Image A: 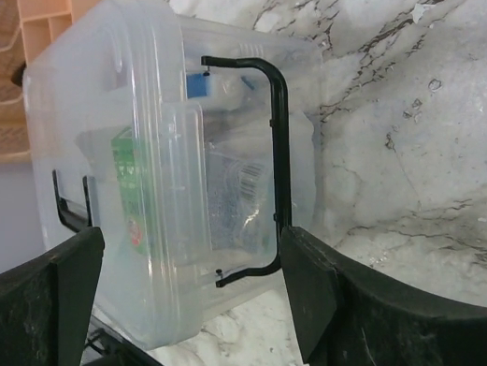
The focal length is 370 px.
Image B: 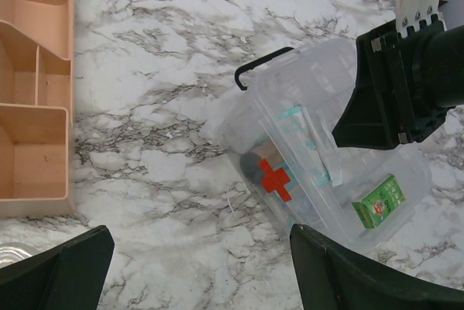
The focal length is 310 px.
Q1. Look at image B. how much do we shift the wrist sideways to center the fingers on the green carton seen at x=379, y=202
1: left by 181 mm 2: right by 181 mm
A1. 2

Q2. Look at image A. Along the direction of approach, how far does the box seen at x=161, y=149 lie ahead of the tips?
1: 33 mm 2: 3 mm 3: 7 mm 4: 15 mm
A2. 1

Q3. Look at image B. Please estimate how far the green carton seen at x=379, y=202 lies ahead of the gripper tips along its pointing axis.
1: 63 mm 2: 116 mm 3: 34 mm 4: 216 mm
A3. 2

